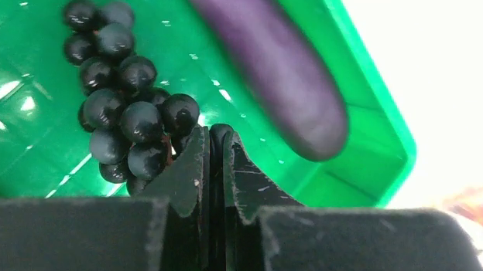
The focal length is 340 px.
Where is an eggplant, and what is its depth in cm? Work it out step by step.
Location: (273, 55)
Endpoints: (223, 42), (279, 5)
Apparent size = sqrt((279 - 223)**2 + (42 - 5)**2) = 67 px
Physical size ~ 3.8 cm
Depth = focal length * physical size / apparent size = 340 * 3.8 / 67 = 19.3 cm
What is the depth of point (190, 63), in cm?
21.2
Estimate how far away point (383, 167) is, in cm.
23.8
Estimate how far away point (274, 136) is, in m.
0.252
